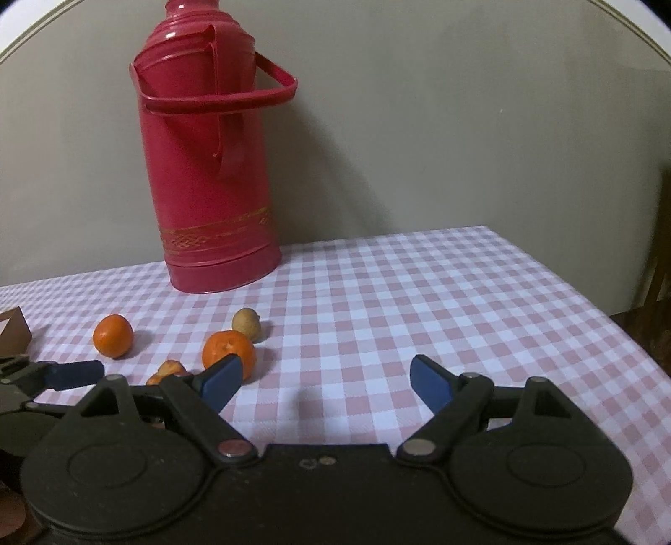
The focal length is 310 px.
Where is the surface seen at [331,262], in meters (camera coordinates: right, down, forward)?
(0.003, -0.026, 0.381)

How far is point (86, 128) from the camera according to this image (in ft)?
1.179

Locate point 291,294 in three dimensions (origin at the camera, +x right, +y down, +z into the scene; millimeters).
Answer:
(-39, 11, 321)

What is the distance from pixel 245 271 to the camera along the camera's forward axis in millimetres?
342

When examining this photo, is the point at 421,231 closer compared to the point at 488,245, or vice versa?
the point at 488,245

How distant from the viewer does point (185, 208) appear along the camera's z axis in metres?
0.296

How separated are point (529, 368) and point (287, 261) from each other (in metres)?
0.300

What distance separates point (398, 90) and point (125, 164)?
437 mm

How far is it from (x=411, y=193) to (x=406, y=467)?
1.471ft

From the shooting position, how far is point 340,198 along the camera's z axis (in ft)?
1.476

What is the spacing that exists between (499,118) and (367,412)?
478mm

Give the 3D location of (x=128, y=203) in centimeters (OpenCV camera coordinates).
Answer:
(-33.3, -13.2, 42.9)

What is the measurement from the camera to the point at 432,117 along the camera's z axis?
1.310 feet

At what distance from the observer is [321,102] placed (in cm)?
38.6

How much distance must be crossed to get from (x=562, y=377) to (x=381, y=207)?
351 millimetres

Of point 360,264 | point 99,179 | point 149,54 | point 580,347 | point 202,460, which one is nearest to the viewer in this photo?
point 202,460

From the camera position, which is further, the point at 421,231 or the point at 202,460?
the point at 421,231

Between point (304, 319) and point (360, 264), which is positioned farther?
point (360, 264)

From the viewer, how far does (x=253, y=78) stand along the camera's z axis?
0.868 feet

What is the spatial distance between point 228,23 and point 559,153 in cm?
55.7

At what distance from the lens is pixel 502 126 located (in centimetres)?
40.4

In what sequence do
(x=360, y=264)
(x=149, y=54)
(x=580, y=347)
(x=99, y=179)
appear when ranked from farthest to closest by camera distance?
(x=99, y=179) → (x=360, y=264) → (x=149, y=54) → (x=580, y=347)

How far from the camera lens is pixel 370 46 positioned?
0.350 metres
